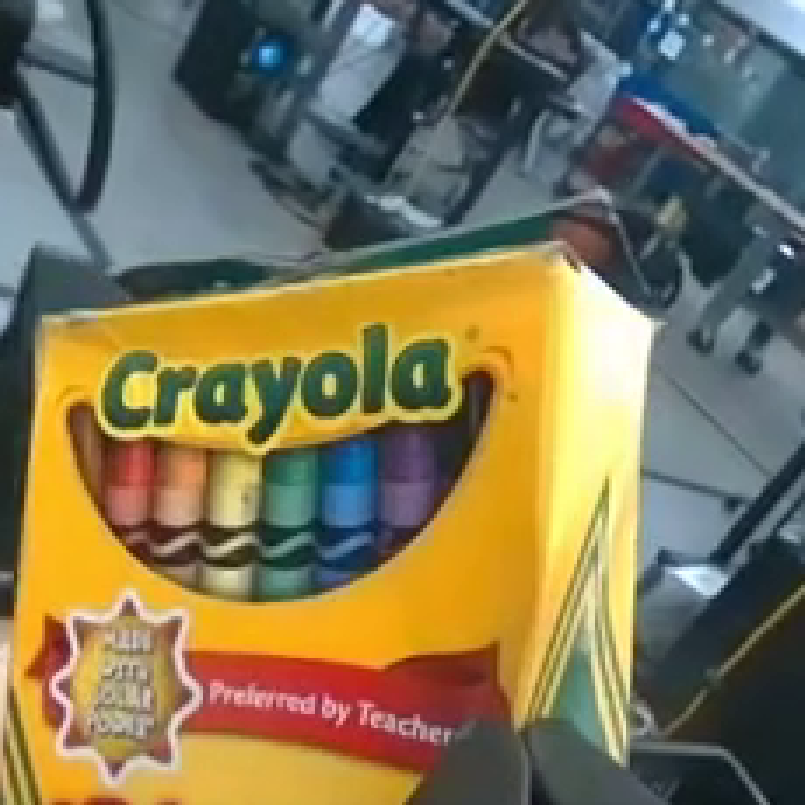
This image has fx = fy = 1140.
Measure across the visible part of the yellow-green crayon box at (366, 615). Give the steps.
True size: about 7.9 cm
Opposite edges: (16, 596), (634, 630)
Size in pixels = sqrt((634 - 16)^2 + (630 - 596)^2) = 619 px
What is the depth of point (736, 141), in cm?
481.9
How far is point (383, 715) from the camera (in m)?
0.12
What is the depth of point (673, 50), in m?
4.92
